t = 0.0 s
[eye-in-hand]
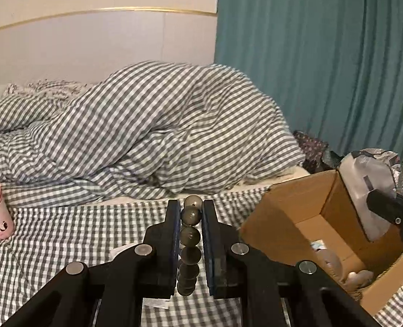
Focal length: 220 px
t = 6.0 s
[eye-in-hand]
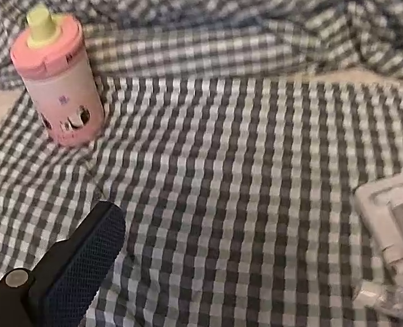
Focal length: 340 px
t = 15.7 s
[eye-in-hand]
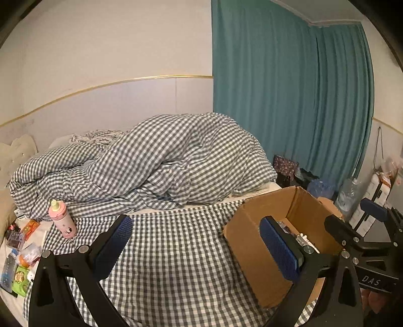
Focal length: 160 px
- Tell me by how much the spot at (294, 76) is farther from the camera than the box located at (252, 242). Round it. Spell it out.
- One hundred five centimetres.
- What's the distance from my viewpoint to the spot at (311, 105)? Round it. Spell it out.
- One hundred fifty-nine centimetres.
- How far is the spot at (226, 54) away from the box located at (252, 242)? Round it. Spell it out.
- One hundred fifty-six centimetres.
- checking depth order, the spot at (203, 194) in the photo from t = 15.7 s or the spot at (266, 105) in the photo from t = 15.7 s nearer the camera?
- The spot at (203, 194) in the photo from t = 15.7 s.
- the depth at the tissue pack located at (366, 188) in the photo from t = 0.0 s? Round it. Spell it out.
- Sixteen centimetres.
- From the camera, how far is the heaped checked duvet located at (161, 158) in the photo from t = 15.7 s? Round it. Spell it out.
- Fifty-three centimetres.
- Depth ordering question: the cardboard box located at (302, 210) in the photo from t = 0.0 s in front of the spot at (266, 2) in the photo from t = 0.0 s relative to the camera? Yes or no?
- Yes.
